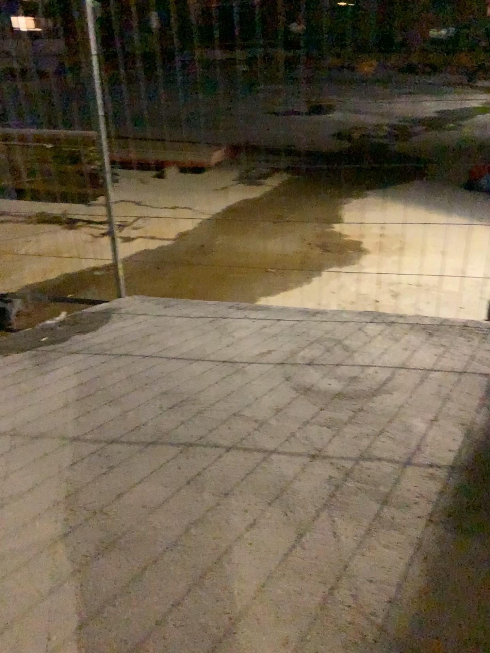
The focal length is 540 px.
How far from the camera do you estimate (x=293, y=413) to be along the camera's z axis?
2.23 metres

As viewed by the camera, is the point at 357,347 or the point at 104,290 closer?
the point at 357,347

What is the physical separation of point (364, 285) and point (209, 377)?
68.0 inches

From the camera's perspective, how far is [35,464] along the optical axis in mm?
2084

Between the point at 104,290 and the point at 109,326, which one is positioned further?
the point at 104,290

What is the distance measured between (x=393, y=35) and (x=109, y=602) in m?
2.53

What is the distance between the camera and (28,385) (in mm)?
2600

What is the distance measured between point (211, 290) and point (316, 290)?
29.9 inches

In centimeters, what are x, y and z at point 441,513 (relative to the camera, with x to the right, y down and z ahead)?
(62, 61, 171)

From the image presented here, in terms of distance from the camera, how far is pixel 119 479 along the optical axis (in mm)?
1964

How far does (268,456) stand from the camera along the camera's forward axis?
201 centimetres

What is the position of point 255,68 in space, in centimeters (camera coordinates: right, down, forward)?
(6, -124, 269)

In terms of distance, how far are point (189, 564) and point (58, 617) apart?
0.38m

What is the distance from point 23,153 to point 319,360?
2.14m

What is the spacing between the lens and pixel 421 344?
263 centimetres

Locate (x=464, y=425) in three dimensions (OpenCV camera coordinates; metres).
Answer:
(0.84, 0.41, 2.07)

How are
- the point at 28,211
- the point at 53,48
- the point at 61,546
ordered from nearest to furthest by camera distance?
the point at 61,546 < the point at 53,48 < the point at 28,211

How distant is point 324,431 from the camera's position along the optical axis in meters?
2.12

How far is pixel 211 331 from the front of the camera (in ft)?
9.64

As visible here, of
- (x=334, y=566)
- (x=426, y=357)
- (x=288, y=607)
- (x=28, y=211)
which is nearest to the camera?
(x=288, y=607)

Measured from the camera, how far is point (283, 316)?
3031mm

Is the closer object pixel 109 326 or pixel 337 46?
pixel 337 46

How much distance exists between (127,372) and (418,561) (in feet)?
5.15
